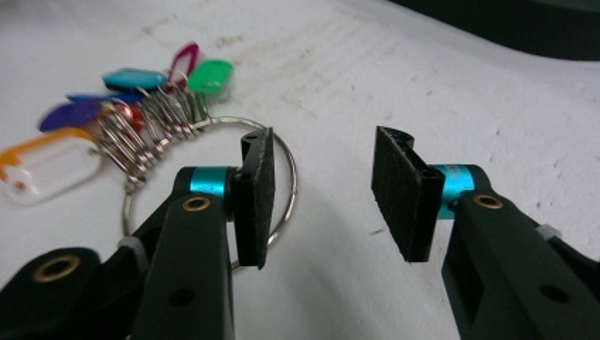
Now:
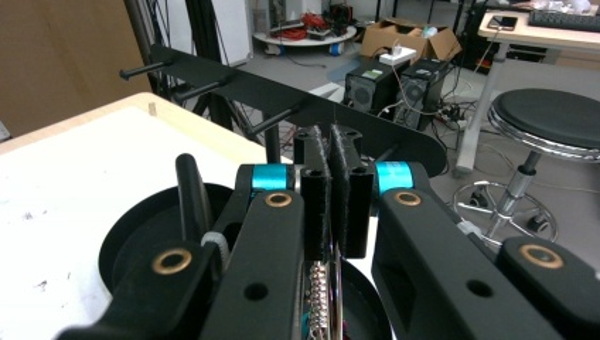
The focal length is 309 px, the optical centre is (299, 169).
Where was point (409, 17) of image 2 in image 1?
out of view
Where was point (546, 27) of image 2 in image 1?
out of view
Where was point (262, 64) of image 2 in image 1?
out of view
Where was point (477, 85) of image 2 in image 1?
out of view
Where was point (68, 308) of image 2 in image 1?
out of view
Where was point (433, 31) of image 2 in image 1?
out of view
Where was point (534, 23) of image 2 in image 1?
out of view
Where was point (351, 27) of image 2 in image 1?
out of view
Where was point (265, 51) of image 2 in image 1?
out of view
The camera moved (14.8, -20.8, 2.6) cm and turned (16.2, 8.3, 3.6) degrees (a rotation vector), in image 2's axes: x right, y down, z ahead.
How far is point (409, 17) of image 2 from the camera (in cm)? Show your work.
In image 1: out of view, so can't triangulate
Estimated depth ≈ 283.2 cm
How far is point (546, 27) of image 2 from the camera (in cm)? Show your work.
In image 1: out of view, so can't triangulate
Estimated depth ≈ 100.6 cm
